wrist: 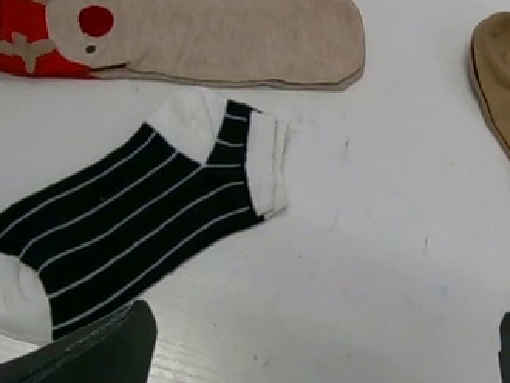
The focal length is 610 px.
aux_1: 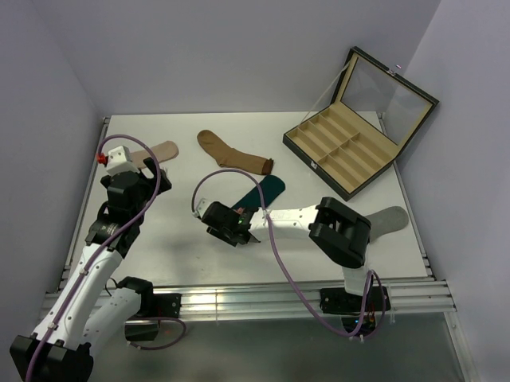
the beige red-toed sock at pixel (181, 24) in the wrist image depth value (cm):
42.5
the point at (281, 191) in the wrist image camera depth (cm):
39.2
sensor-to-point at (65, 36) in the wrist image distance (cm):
40.8
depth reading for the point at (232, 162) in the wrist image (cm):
38.9
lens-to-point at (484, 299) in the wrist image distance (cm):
38.6
